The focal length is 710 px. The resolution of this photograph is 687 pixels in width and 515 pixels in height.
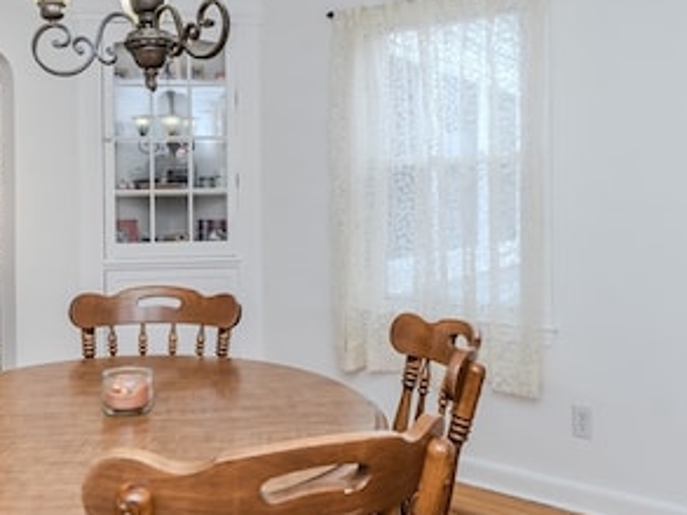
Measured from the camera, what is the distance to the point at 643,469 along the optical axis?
3142 millimetres

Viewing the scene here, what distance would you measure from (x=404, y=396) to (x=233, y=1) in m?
2.57

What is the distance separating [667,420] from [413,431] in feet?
7.48

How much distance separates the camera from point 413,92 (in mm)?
3379

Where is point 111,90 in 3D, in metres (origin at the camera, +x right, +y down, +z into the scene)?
(-1.27, -0.91, 3.68)

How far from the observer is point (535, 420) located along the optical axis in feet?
11.0

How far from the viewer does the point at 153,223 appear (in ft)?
12.6

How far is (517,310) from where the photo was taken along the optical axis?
3282 mm

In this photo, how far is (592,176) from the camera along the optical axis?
3.10 meters

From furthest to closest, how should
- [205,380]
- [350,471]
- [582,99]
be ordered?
1. [582,99]
2. [205,380]
3. [350,471]

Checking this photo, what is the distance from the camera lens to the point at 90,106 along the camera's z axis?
143 inches

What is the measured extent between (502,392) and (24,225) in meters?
2.41

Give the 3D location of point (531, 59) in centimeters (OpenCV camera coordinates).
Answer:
(80, -86, 308)

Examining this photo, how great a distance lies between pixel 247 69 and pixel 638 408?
2.49m

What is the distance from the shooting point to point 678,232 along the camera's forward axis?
2.97m

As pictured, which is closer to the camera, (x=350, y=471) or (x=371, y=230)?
(x=350, y=471)

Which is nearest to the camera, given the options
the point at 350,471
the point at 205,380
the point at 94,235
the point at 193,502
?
the point at 193,502

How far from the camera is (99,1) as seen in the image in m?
3.53

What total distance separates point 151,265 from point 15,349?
0.79 meters

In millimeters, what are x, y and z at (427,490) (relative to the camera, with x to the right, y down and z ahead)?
(120, 343, 1143)

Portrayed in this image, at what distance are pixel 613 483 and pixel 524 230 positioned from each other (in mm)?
1089

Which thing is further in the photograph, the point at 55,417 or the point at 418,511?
the point at 55,417
